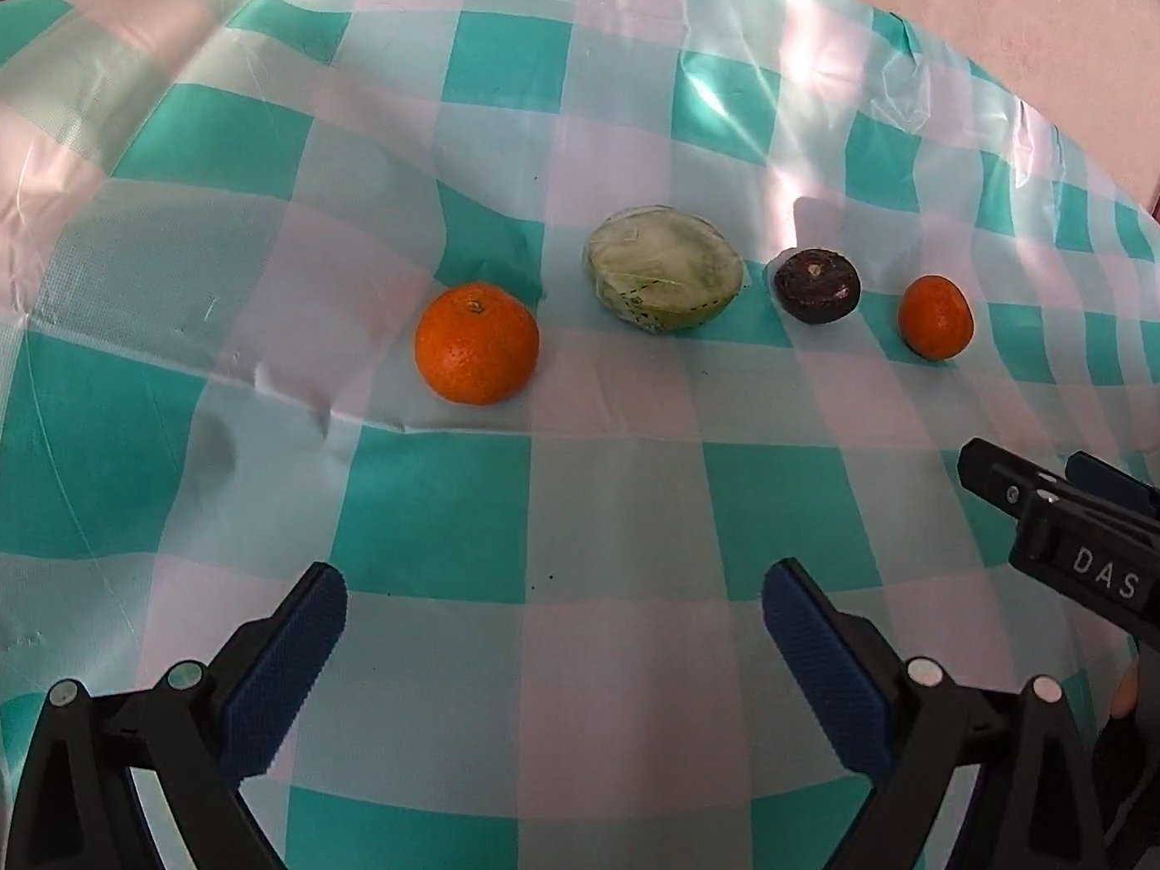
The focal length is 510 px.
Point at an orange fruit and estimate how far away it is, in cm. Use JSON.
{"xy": [477, 341], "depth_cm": 15.4}
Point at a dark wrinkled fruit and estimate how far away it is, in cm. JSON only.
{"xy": [817, 285], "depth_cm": 20.8}
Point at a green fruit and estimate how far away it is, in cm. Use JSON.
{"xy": [657, 262], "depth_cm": 18.5}
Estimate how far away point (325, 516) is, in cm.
13.9
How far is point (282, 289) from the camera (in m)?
0.12
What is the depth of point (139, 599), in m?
0.10
